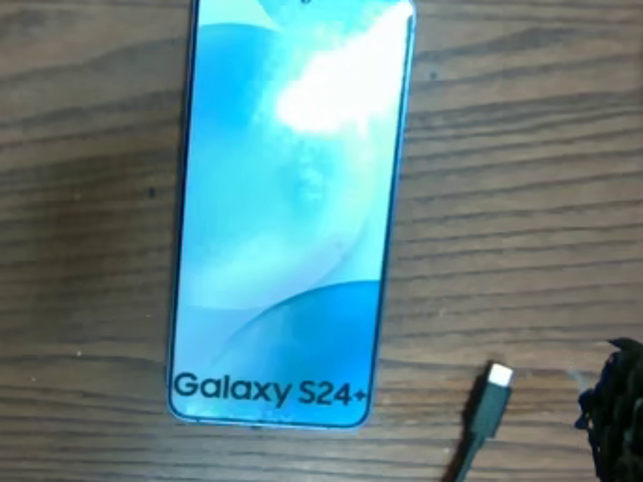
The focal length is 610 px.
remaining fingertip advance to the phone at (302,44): 134 mm
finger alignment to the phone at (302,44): right 13 mm, then up 23 mm
